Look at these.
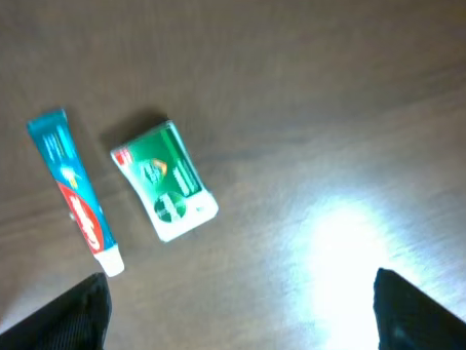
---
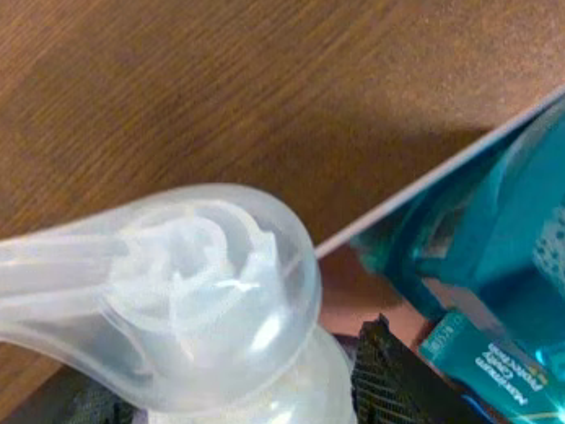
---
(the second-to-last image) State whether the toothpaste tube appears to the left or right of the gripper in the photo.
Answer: left
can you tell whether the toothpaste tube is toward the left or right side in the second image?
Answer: right
